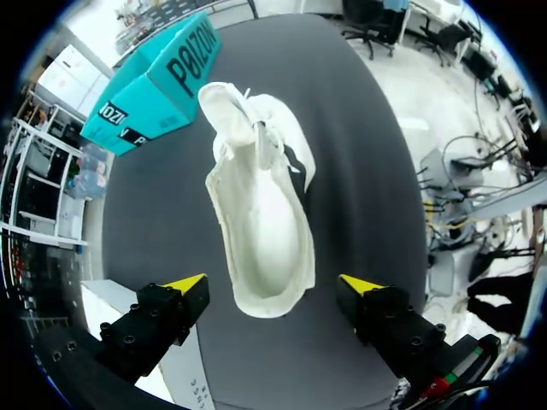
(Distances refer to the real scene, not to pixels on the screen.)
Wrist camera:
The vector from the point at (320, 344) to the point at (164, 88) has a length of 47.4cm.
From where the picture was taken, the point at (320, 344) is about 19.8cm away.
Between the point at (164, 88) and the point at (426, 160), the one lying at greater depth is the point at (426, 160).
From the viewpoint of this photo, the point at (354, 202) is 22.9cm away.
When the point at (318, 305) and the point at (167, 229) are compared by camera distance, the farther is the point at (167, 229).
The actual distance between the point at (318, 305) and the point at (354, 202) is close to 14.8cm.
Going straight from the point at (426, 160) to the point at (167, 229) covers 117.4cm.
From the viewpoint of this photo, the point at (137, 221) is 29.3cm away.
